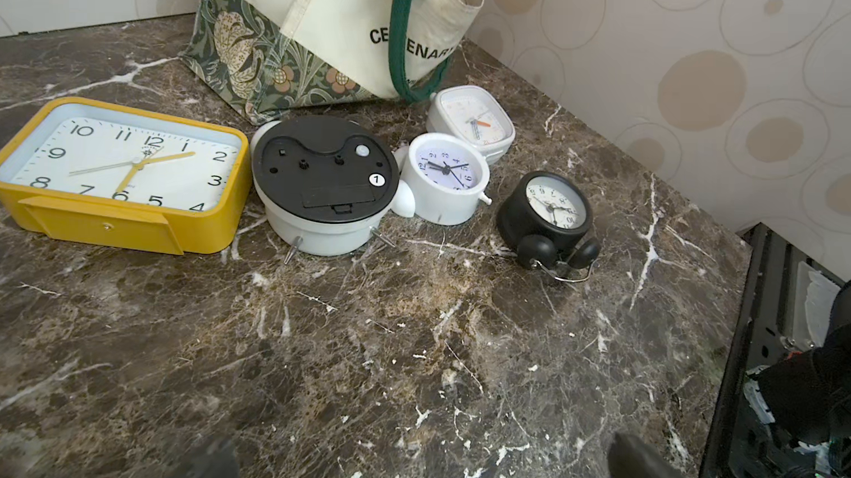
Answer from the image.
the small black clock at (542, 217) distance from lens - 361 millimetres
jaw tips to the marble at (419, 385) forward along the gripper's pointing direction - 142 millimetres
the small black clock at (542, 217) left/right from fingers - right: 114 millimetres
